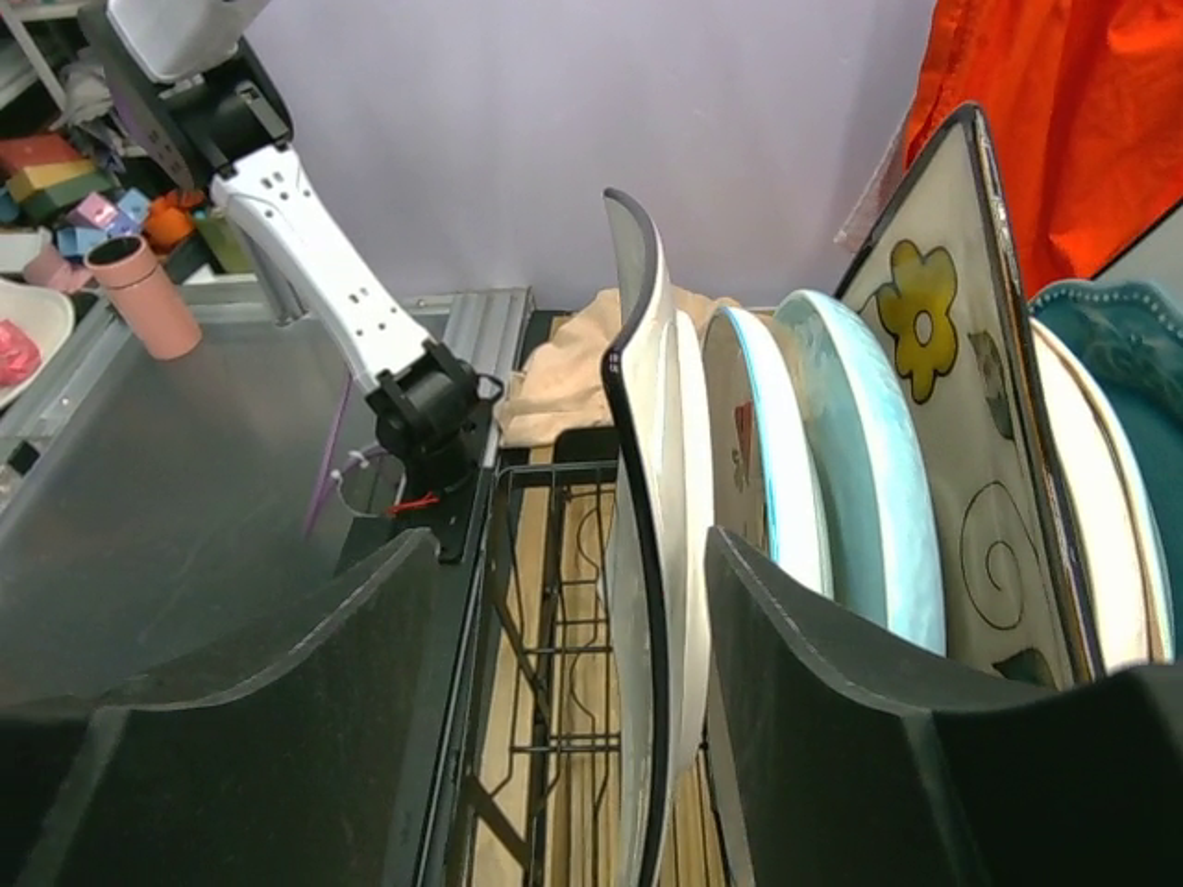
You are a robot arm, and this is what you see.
lens-to-teal scalloped plate distance: 23.6 centimetres.
true width of the pink cup: 6.7 centimetres.
distance from the teal scalloped plate located at column 1109, row 372 to the pink cup located at column 148, row 296: 90.1 centimetres.
depth to the pink cup: 81.4 centimetres.
